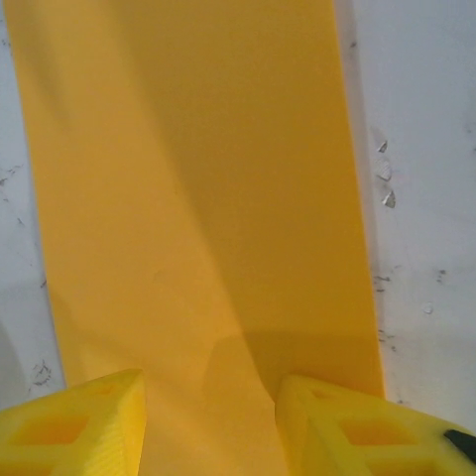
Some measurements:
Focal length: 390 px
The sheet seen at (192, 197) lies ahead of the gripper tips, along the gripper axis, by 22 mm.
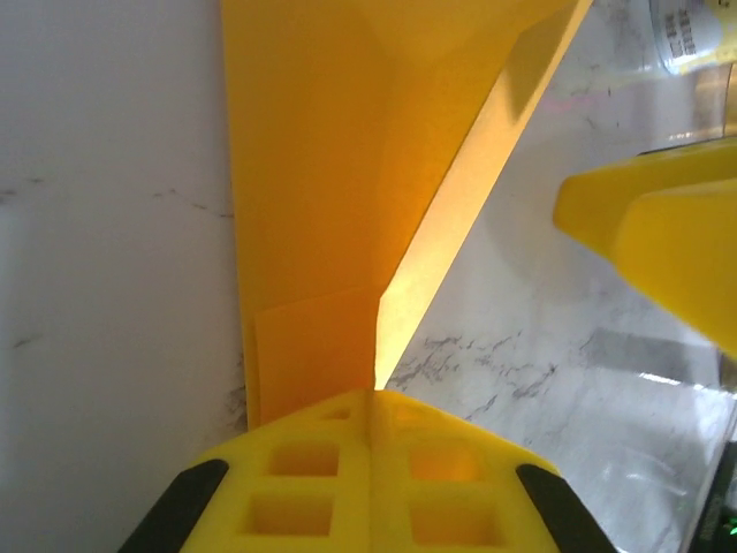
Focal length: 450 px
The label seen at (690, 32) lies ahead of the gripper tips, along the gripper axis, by 173 mm.
